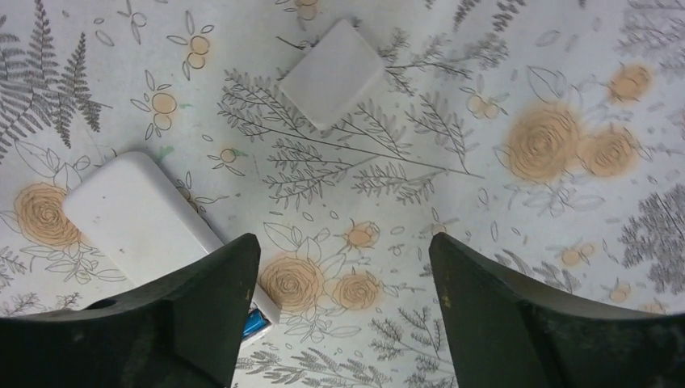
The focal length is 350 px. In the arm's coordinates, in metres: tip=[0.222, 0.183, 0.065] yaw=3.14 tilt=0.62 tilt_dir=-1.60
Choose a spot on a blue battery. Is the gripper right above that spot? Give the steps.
Blue battery: at (255, 323)
Spot straight below the gripper: (343, 203)
Gap right in the image ~ -0.055 m
Gap up in the image ~ -0.073 m
Image right, in the arm's axes = (cos(yaw), sin(yaw)) = (cos(3.14), sin(3.14)) = (-1.000, 0.002)
Image up, in the arm's axes = (-sin(yaw), cos(yaw)) = (-0.002, -1.000)
Move = gap right * image right + gap up * image up = -0.055 * (-1.000, 0.002) + (-0.073) * (-0.002, -1.000) = (0.055, 0.073) m
Target = tip + move = (0.222, 0.183) + (0.055, 0.073) = (0.277, 0.256) m
Length of the move = sqrt(0.055**2 + 0.073**2) = 0.091 m
Lined up (within 0.02 m)? 0.091 >= 0.02, so no
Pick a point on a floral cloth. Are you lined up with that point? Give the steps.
Floral cloth: at (510, 145)
Spot straight below the gripper: (343, 203)
Gap right in the image ~ 0.096 m
Gap up in the image ~ 0.032 m
Image right, in the arm's axes = (cos(yaw), sin(yaw)) = (cos(3.14), sin(3.14)) = (-1.000, 0.002)
Image up, in the arm's axes = (-sin(yaw), cos(yaw)) = (-0.002, -1.000)
Move = gap right * image right + gap up * image up = 0.096 * (-1.000, 0.002) + 0.032 * (-0.002, -1.000) = (-0.096, -0.032) m
Target = tip + move = (0.222, 0.183) + (-0.096, -0.032) = (0.126, 0.151) m
Length of the move = sqrt((-0.096)**2 + (-0.032)**2) = 0.101 m
Lined up (within 0.02 m)? 0.101 >= 0.02, so no
